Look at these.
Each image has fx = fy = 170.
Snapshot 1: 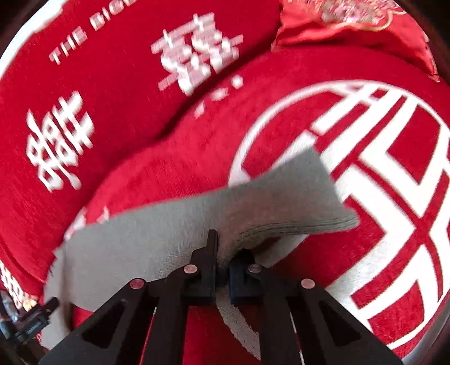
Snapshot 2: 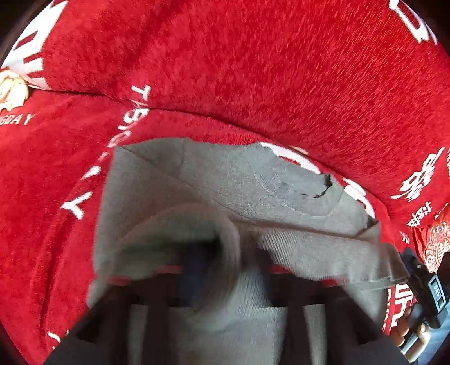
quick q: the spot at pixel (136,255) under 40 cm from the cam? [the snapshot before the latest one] yes
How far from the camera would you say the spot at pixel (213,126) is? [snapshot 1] 22 cm
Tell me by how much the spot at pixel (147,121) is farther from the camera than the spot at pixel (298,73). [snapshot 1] 10 cm
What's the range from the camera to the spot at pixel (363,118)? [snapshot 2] 15 cm
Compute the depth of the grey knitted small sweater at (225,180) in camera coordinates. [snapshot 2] 18 cm
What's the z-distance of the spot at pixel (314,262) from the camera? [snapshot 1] 9 cm
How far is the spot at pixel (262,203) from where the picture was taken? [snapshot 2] 19 cm
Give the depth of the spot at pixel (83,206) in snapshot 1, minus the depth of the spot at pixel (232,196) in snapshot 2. 13 cm
